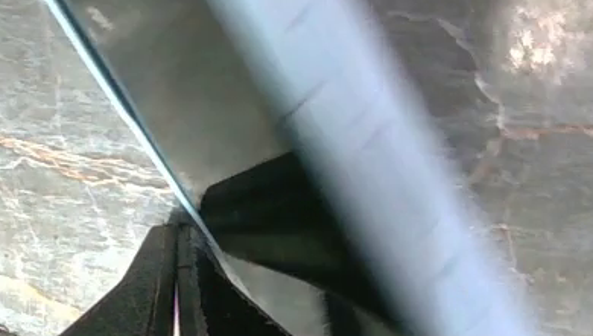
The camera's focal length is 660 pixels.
| the surface at 151,142 depth value | 138 mm |
| viewer distance to the surface at 96,122 | 139 mm |
| viewer distance to the surface at 49,58 | 134 mm |
| camera depth of the surface at 351,269 | 139 mm |
| sensor-to-surface at 440,128 distance | 127 mm |
